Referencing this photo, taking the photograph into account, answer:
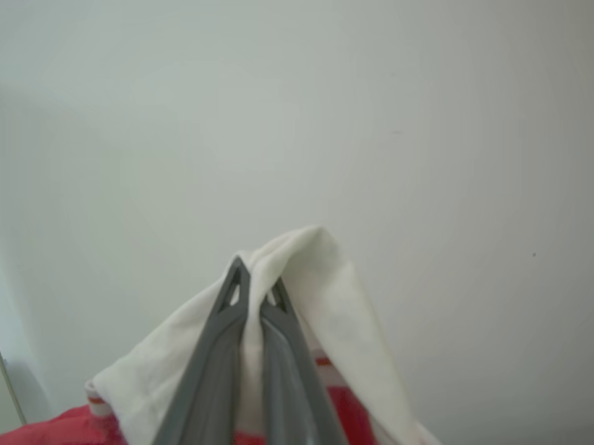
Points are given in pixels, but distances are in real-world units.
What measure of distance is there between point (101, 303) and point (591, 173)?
3.094ft

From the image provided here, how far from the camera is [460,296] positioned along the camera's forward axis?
570 mm

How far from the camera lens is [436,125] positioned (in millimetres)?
533

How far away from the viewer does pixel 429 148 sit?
0.538 m

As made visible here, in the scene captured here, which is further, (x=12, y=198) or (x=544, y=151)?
(x=12, y=198)

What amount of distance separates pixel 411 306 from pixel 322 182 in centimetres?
27.4

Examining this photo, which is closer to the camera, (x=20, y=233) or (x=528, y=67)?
(x=528, y=67)

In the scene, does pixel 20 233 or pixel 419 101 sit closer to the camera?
pixel 419 101

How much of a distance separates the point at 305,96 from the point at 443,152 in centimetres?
25.1

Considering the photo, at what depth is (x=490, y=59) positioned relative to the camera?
516 mm

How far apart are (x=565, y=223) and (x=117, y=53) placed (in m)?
0.861

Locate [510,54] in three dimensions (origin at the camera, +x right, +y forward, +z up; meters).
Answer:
(0.338, 0.514, 0.269)

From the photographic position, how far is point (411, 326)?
0.578 m

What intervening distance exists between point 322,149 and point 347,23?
0.214m

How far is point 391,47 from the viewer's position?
524mm

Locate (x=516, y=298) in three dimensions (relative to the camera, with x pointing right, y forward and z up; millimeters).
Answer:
(374, 565, -131)

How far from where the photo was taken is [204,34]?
1.777ft

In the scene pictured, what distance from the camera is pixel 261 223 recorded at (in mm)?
578

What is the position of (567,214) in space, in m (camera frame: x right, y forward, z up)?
(0.437, 0.536, 0.014)

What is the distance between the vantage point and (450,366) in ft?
1.908

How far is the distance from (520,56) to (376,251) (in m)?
0.386
